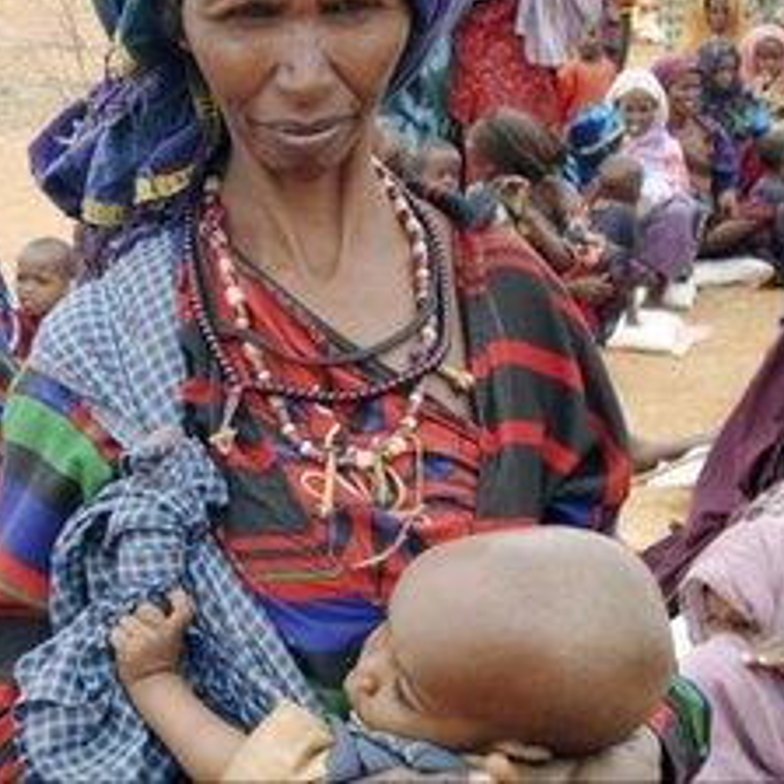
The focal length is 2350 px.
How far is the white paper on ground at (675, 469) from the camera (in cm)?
743.9
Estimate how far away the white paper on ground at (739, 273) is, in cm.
1028.9
